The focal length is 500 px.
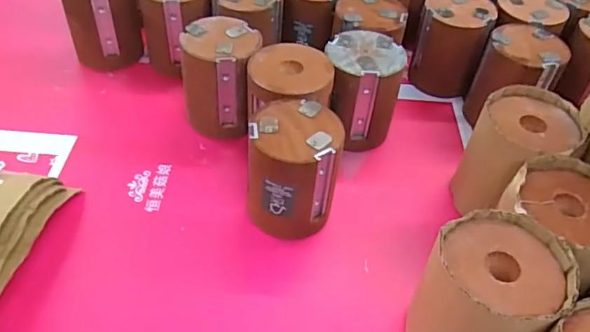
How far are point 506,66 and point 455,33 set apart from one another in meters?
0.067

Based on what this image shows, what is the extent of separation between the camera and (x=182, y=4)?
1.749 feet

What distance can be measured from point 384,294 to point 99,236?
25.2cm

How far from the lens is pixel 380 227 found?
1.545ft

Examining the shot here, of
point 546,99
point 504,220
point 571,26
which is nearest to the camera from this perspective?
point 504,220

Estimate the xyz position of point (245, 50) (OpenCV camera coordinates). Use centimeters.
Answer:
(-4.7, -11.0, 47.8)

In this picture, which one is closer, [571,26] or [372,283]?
[372,283]

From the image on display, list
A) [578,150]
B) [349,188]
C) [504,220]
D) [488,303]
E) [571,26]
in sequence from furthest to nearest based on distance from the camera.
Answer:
[571,26]
[349,188]
[578,150]
[504,220]
[488,303]

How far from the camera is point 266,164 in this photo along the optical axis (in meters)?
0.396

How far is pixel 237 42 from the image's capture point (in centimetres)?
48.5

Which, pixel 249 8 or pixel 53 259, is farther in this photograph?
pixel 249 8

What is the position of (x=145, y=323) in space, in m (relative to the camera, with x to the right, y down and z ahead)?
(-0.120, 0.127, 0.405)

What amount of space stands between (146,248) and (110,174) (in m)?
0.093

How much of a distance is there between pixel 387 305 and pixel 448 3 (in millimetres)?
339

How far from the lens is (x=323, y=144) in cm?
40.1

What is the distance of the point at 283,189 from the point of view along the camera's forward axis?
15.97 inches

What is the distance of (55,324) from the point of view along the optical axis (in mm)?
387

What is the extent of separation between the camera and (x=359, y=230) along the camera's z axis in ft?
1.533

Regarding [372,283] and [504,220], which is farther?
[372,283]

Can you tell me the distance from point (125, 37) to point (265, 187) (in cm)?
29.5

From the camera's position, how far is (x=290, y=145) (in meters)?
0.396

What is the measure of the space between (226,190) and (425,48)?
10.99 inches

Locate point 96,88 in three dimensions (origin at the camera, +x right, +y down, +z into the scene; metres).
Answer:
(-0.231, -0.090, 0.584)
